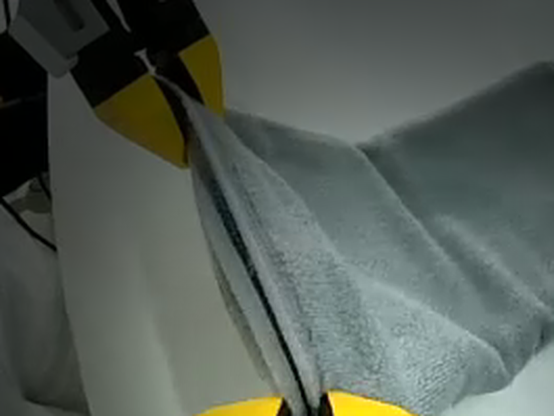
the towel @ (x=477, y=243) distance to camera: 250 millimetres.
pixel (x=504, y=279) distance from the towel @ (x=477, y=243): 29 millimetres.
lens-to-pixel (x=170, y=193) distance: 323 millimetres.
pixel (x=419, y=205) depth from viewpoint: 272 millimetres.
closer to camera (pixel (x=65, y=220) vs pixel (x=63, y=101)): Pixel (x=65, y=220).
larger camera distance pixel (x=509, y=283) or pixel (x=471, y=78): Pixel (x=471, y=78).
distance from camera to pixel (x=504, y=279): 230 millimetres.
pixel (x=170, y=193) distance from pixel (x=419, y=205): 177 millimetres.
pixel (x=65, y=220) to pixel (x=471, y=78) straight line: 357 millimetres.
